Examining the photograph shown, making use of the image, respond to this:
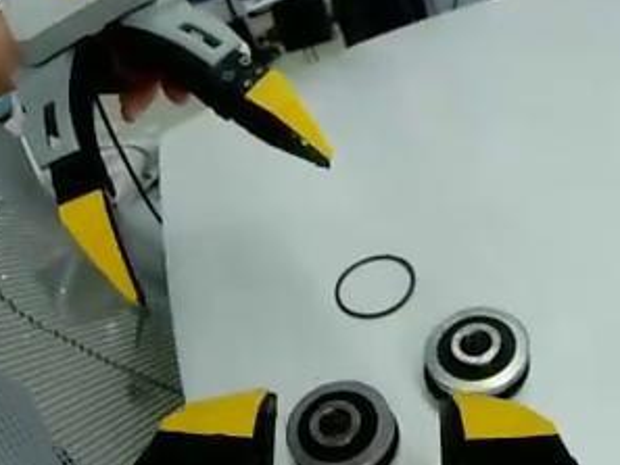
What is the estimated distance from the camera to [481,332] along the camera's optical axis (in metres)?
0.163

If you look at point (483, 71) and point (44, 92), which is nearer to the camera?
point (44, 92)

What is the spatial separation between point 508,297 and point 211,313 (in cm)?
16.3

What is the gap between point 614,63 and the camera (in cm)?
32.5

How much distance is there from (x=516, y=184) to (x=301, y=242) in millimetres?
139

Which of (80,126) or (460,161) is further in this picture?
(460,161)

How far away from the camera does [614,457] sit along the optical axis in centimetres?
11.8

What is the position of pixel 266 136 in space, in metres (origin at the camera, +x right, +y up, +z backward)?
(-0.020, 0.043, -0.195)

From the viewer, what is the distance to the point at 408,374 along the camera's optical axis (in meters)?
0.183

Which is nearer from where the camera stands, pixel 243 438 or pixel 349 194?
pixel 243 438

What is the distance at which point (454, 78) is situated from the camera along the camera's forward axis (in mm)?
398

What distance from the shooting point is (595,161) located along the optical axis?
238mm

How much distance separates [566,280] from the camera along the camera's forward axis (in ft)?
0.611

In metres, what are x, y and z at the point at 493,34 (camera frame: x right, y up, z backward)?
(0.223, 0.240, -0.468)

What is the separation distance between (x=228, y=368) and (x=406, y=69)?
0.371 metres

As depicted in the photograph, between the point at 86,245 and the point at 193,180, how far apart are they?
26.0cm

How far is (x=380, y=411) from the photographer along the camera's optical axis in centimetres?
15.5

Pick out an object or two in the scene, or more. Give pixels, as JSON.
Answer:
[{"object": "ring", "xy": [345, 290]}]
